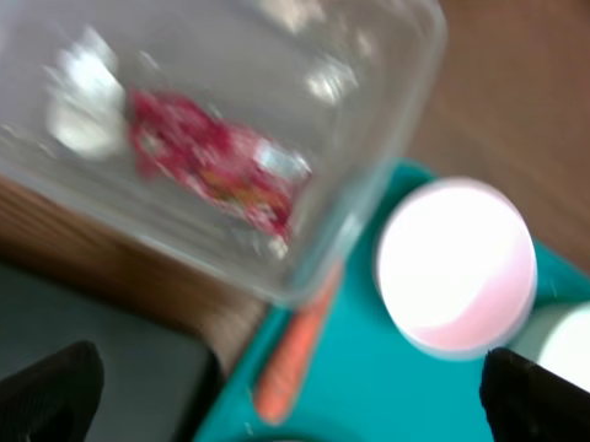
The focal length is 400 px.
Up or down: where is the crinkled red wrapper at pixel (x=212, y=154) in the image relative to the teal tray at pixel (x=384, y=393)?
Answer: up
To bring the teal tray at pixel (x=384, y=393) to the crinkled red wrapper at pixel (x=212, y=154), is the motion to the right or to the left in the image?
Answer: left
